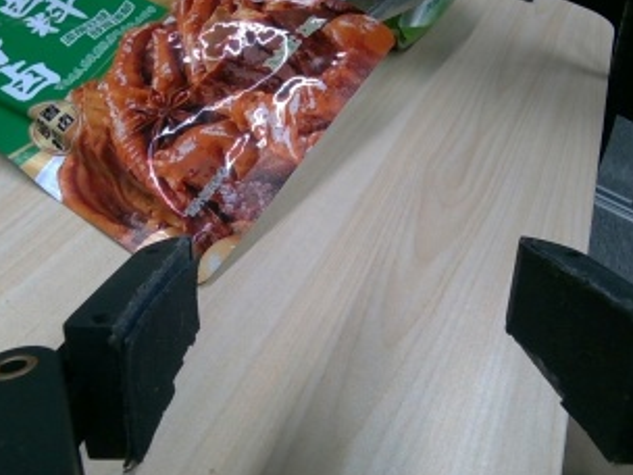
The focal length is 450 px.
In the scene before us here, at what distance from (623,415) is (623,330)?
13 millimetres

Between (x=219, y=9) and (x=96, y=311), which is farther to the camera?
(x=219, y=9)

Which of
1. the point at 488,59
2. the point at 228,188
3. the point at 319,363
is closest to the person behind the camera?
the point at 319,363

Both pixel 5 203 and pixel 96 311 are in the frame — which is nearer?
pixel 96 311

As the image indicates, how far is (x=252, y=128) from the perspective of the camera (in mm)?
189

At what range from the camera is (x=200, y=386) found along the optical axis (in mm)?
145

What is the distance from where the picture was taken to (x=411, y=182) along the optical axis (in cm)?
21.9

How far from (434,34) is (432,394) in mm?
253

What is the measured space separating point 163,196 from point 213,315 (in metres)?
0.052

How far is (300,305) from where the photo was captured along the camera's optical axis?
169 mm

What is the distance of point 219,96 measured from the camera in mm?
191

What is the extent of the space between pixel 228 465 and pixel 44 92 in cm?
16.7

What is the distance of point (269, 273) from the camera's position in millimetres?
174

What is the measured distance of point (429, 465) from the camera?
14.3cm

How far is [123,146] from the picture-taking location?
0.180m

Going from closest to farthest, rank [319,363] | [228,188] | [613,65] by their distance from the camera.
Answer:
[319,363]
[228,188]
[613,65]

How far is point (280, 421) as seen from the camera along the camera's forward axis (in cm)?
14.3

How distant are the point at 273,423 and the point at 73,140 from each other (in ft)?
0.445

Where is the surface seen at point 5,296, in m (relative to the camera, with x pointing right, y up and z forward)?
(-0.104, -0.020, 0.150)

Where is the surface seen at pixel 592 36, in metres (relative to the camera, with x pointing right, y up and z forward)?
(0.222, 0.162, 0.361)

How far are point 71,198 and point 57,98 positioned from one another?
4.7 centimetres

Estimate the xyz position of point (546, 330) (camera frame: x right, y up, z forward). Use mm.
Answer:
(44, -18, 86)

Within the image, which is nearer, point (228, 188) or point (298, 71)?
point (228, 188)
